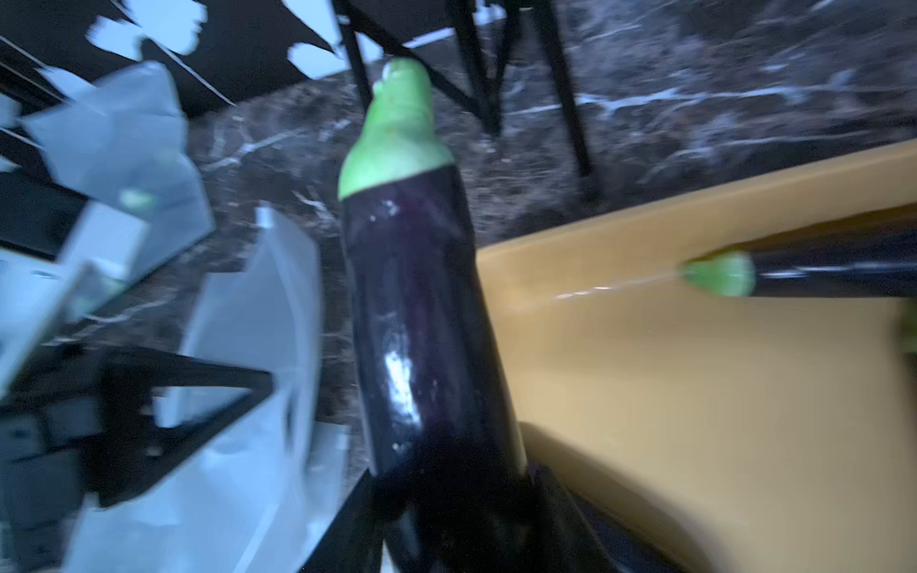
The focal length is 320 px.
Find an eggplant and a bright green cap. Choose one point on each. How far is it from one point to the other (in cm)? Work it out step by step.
Eggplant: at (775, 259), depth ≈ 19.5 cm
Bright green cap: at (724, 275), depth ≈ 20.9 cm
Difference across the image ≈ 2.1 cm
Depth difference = 20.9 - 19.5 = 1.4 cm
Straight-line distance = √(difference across the image² + depth difference²) = √(2.1² + 1.4²) = 2.5 cm
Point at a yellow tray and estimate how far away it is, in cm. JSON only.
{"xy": [721, 416], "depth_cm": 21.0}
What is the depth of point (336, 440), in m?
0.295
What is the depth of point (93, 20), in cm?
42.0
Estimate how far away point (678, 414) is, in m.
0.218
